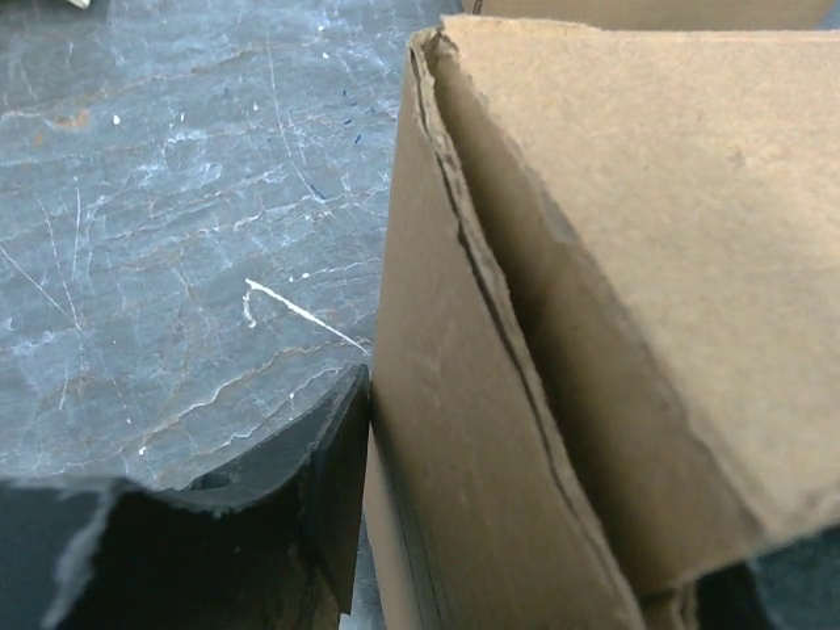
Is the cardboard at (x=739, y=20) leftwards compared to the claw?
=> No
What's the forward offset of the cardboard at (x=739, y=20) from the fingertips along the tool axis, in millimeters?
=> 298
